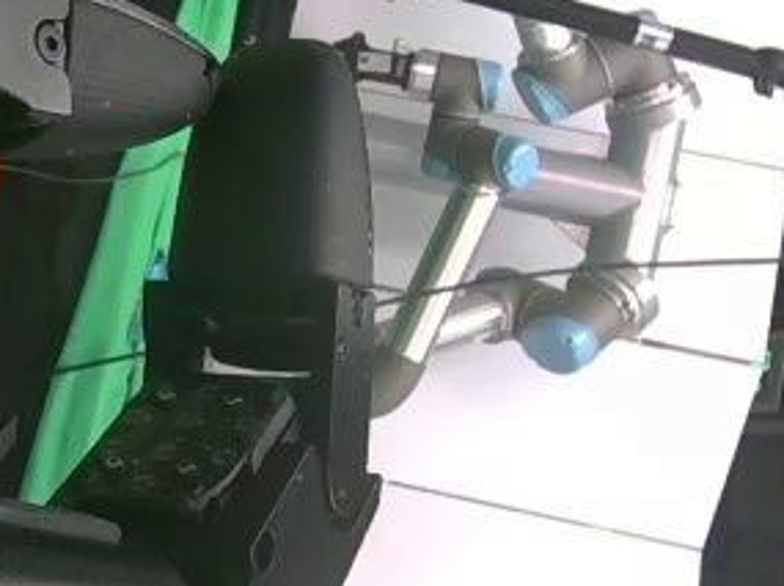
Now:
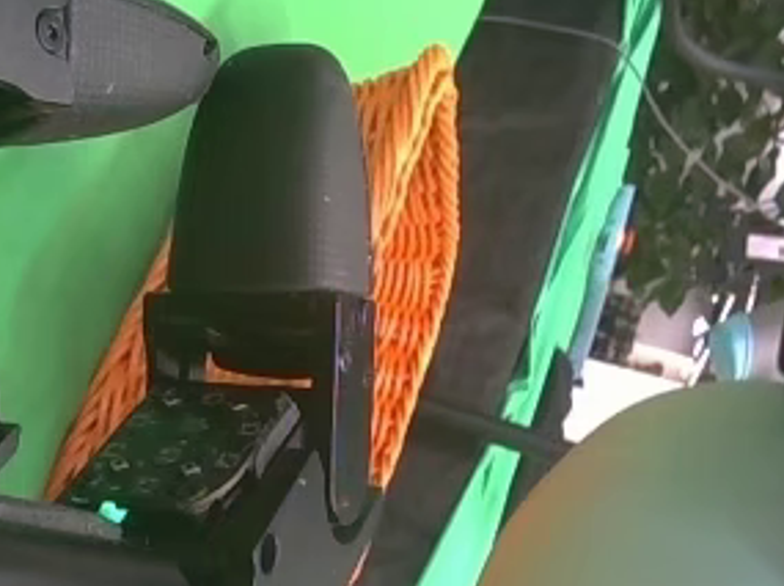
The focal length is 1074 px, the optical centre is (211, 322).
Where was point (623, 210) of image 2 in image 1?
out of view
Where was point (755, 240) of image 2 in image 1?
out of view
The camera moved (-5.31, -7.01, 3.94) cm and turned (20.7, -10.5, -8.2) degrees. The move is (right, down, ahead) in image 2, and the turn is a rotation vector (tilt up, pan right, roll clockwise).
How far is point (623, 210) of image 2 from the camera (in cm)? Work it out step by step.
In image 1: out of view, so can't triangulate
Estimated depth: about 172.2 cm
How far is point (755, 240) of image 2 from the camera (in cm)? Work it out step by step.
In image 1: out of view, so can't triangulate
Estimated depth: about 121.9 cm
